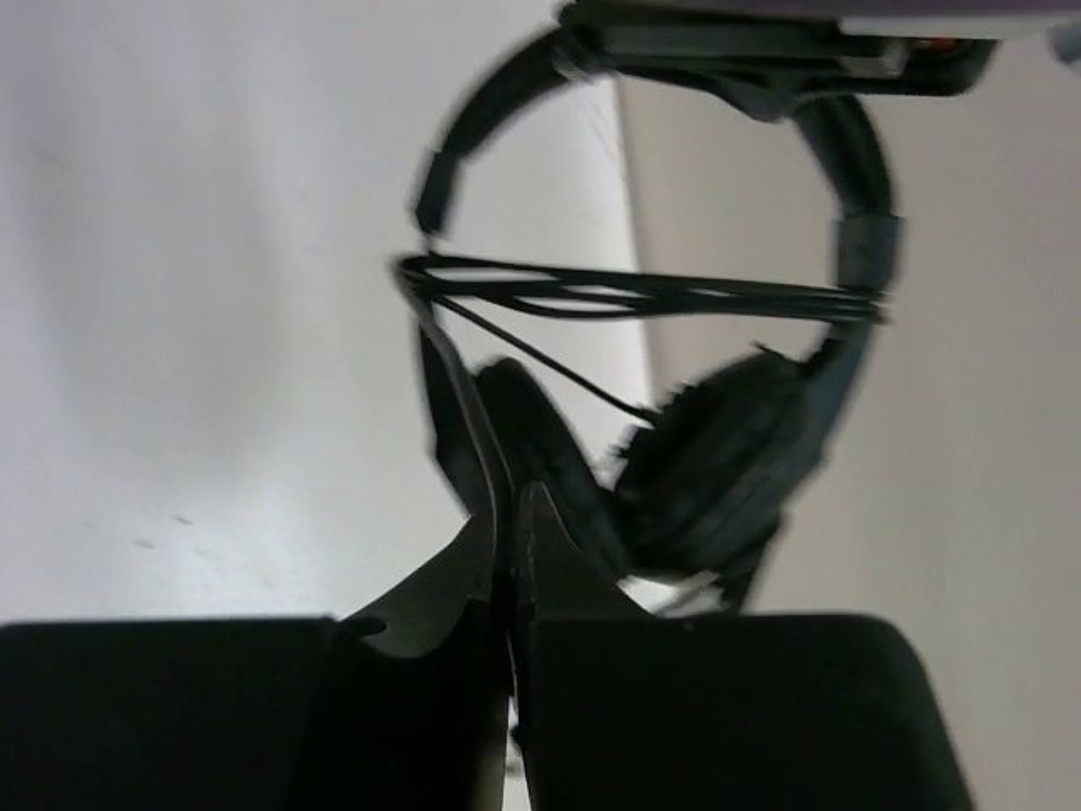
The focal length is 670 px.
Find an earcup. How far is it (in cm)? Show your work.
Location: (711, 473)
Endpoints: (624, 523), (806, 423)
Apparent size = √((806 - 624)² + (523 - 423)²) = 208 px
True size ≈ 6.9 cm
Depth = focal length · true size / apparent size = 670 · 6.9 / 208 = 22.2 cm
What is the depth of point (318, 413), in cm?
52.9
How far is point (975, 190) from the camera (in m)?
0.499
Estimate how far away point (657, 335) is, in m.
0.764
